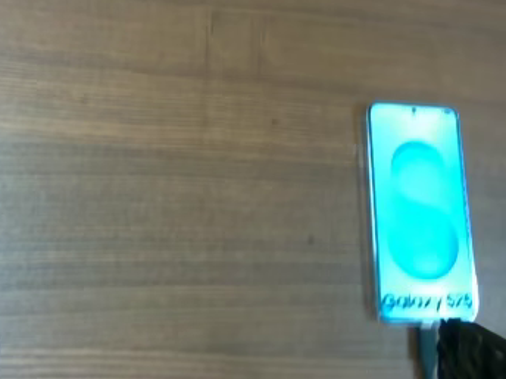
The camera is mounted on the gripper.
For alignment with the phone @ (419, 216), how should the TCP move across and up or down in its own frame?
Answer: 13.0 cm right, 9.3 cm down
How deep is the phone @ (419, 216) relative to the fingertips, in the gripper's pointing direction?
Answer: 20.3 cm
